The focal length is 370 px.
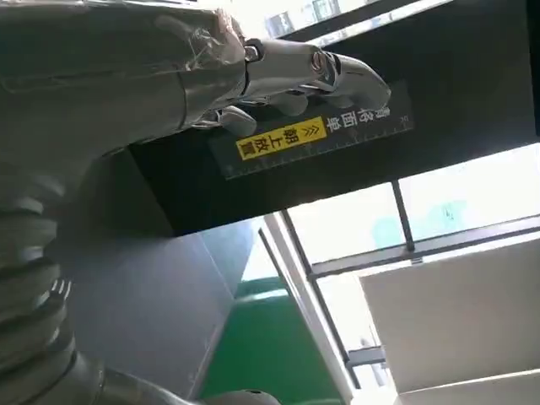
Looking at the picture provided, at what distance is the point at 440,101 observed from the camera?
0.31 m

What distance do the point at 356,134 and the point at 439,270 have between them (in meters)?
2.23

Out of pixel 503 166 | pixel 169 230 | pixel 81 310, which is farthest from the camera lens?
pixel 503 166

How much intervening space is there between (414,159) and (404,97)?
6.0 cm

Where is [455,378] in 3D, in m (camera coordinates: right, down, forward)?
(1.362, 1.295, 2.569)

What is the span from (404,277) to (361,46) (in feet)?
7.34

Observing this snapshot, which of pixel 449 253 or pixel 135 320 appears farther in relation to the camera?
pixel 449 253

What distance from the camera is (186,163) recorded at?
37.9 centimetres

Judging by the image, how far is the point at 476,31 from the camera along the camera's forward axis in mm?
285

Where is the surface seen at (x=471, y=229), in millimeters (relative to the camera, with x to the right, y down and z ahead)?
(1305, 178, 2271)

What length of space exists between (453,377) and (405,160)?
2863 millimetres

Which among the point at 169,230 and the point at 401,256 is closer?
the point at 169,230

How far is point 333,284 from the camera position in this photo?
240.2 centimetres

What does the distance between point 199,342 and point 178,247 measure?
112 millimetres

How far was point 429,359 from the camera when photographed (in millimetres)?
2527

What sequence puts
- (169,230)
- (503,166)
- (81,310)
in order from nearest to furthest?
(81,310)
(169,230)
(503,166)

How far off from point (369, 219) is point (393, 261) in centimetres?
30.8

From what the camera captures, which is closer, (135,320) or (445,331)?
(135,320)

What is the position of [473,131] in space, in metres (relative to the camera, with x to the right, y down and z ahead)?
(0.184, -0.065, 0.317)

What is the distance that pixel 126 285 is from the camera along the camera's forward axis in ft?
1.08

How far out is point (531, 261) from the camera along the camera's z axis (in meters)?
2.18

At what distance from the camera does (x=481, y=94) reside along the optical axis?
304mm

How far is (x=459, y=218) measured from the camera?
2262 millimetres
